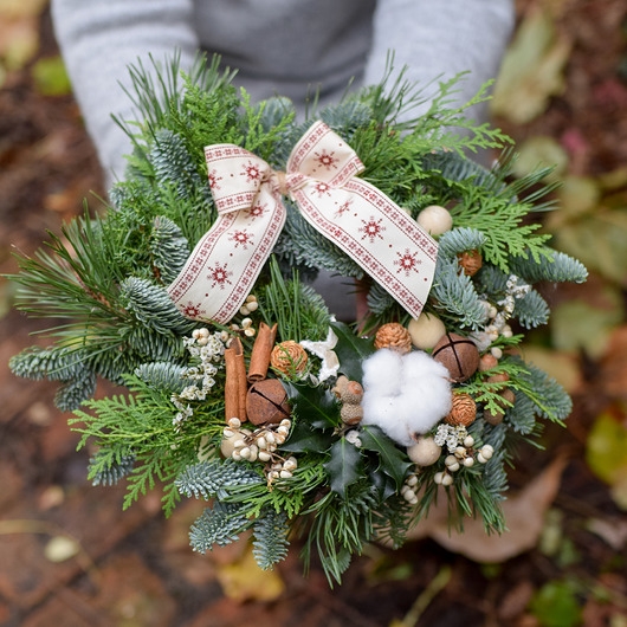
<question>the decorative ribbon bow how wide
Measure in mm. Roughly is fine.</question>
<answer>Something like 133 millimeters.</answer>
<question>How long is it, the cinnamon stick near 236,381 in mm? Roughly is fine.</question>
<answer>Roughly 49 millimeters at its longest.</answer>
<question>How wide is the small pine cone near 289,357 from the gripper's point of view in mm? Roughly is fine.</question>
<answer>I'd estimate 23 millimeters.</answer>
